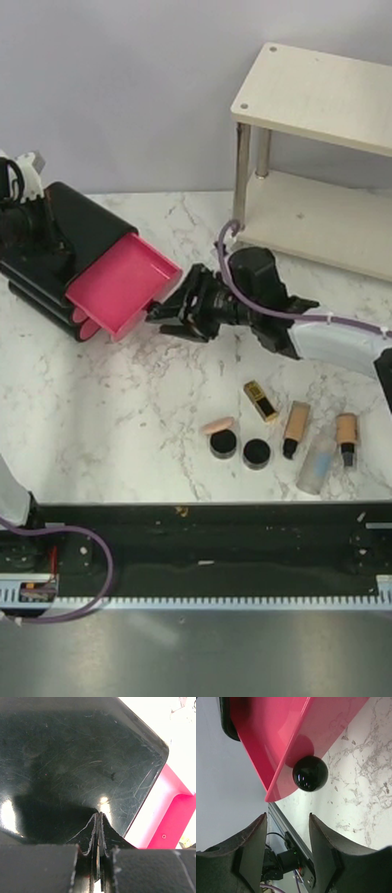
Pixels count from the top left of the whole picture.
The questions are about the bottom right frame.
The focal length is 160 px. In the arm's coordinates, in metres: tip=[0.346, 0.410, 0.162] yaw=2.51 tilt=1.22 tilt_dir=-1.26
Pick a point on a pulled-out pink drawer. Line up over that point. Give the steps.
Pulled-out pink drawer: at (278, 738)
Spot straight below the gripper: (391, 797)
Offset right in the image ≈ -0.079 m
Offset up in the image ≈ 0.075 m
Image right, in the arm's axes = (cos(yaw), sin(yaw)) = (cos(2.51), sin(2.51)) = (-0.807, 0.590)
Image up, in the arm's axes = (-sin(yaw), cos(yaw)) = (-0.590, -0.807)
Move = offset right × image right + offset up × image up = -0.079 × (-0.807, 0.590) + 0.075 × (-0.590, -0.807) = (0.020, -0.107) m
Target = tip + move = (0.346, 0.410) + (0.020, -0.107) = (0.366, 0.303) m
Length of the move = √(0.020² + (-0.107)²) = 0.109 m
Already lined up (within 0.02 m)? 0.109 ≥ 0.02, so no
